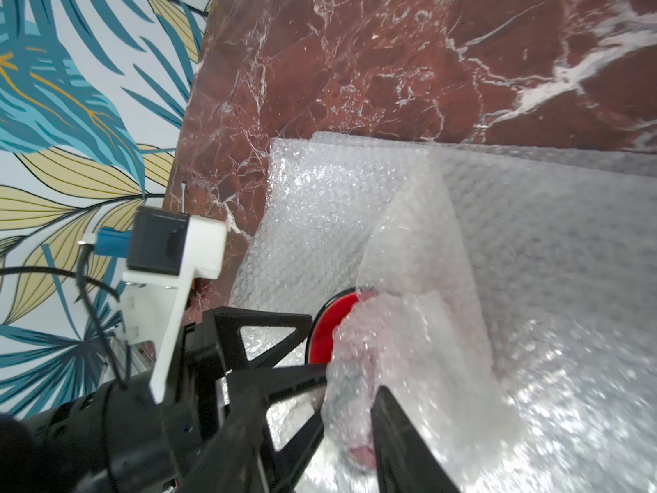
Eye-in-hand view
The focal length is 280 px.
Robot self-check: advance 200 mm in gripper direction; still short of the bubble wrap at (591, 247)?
nope

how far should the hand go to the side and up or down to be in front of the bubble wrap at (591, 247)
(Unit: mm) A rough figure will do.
168 mm to the right; 10 mm up

